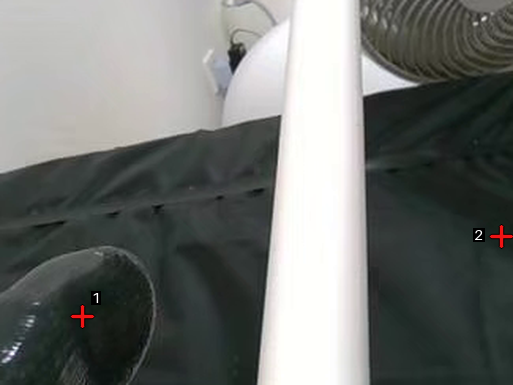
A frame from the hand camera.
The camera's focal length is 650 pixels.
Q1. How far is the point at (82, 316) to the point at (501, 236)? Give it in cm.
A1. 32.0 centimeters

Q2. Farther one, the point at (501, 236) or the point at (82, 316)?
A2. The point at (501, 236)

